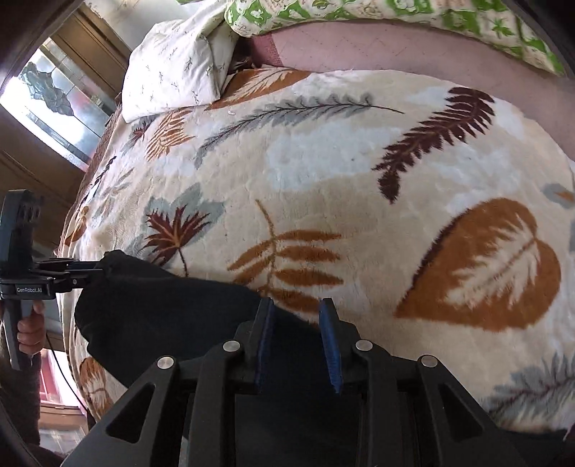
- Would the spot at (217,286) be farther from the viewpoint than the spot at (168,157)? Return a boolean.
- false
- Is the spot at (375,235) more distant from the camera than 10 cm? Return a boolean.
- true
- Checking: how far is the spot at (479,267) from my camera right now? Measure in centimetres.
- approximately 11.6 cm
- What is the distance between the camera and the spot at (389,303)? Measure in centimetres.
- approximately 13.3 cm
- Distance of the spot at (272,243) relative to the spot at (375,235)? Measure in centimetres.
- approximately 7.9 cm
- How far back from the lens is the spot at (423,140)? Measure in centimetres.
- approximately 16.3 cm
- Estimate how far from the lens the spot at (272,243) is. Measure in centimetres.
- approximately 17.6 cm
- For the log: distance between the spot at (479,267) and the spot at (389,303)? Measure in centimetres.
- approximately 7.4 cm
